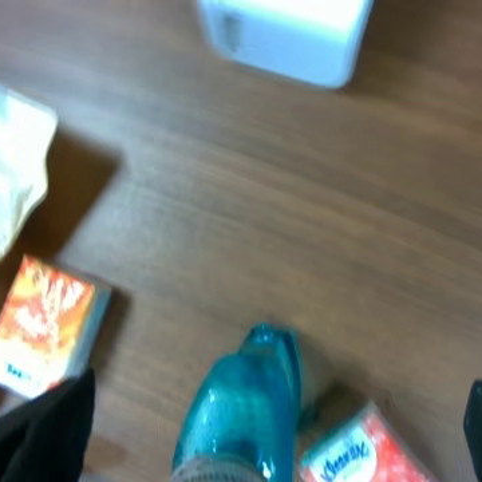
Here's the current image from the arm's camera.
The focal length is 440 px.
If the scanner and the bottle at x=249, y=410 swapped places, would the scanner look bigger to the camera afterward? Yes
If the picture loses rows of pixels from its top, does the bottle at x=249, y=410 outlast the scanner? Yes
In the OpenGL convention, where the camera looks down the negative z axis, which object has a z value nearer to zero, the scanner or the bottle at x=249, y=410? The bottle
